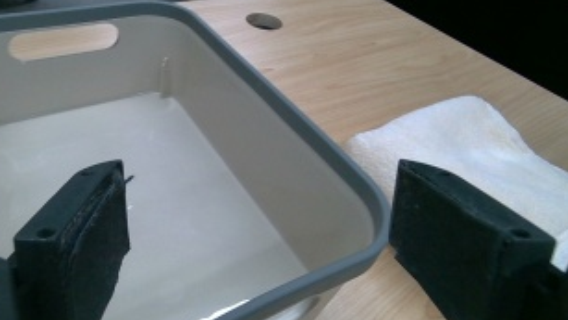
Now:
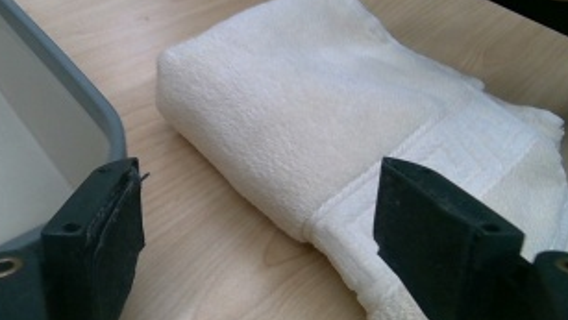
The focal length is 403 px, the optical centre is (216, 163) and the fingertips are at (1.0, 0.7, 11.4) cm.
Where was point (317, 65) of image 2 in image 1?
[475, 164]
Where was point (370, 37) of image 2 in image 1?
[512, 146]
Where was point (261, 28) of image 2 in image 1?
[431, 128]
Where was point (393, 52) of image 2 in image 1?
[532, 161]
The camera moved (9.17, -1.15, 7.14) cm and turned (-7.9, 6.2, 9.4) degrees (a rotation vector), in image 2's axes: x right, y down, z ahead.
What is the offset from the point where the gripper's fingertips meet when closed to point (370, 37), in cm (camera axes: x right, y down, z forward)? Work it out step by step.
Same point in image 1: (512, 146)
Lens distortion: small
Corrected for the turn = (512, 146) rotated by (7.9, -6.2, -9.4) degrees = (445, 50)
Parallax in x = 445 − 370 = 75 px
Pixels from centre = 445 − 216 = 229 px
Depth = (focal length × move right − pixels from centre × move ahead) / parallax = (403 × 9.17 − 229 × 7.14) / 75 = (3695.51 − 1635.06) / 75 = 2060.45 / 75 = 27.5 cm
Right of the camera = (x − centre x) × depth / focal length = (370 − 216) × 27.5 / 403 = 10.5 cm
Down from the camera = (y − centre y) × depth / focal length = (37 − 163) × 27.5 / 403 = -8.6 cm
From the fingertips = (right, down, depth) − fingertips = (10.5, -8.6, 27.5) − (1.0, 0.7, 11.4) = (9.5, -9.3, 16.1) cm
Is that point where the fingertips would close? no
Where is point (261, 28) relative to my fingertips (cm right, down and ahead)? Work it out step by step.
Same point in image 1: (431, 128)
Lens distortion: small
Corrected for the turn = (431, 128) rotated by (7.9, -6.2, -9.4) degrees = (370, 44)
Parallax in x = 370 − 261 = 109 px
Pixels from centre = 370 − 216 = 154 px
Depth = (focal length × move right − pixels from centre × move ahead) / parallax = (403 × 9.17 − 154 × 7.14) / 109 = (3695.51 − 1099.56) / 109 = 2595.95 / 109 = 23.8 cm
Right of the camera = (x − centre x) × depth / focal length = (261 − 216) × 23.8 / 403 = 2.7 cm
Down from the camera = (y − centre y) × depth / focal length = (28 − 163) × 23.8 / 403 = -8.0 cm
From the fingertips = (right, down, depth) − fingertips = (2.7, -8.0, 23.8) − (1.0, 0.7, 11.4) = (1.7, -8.7, 12.4) cm
Is that point where the fingertips would close? no
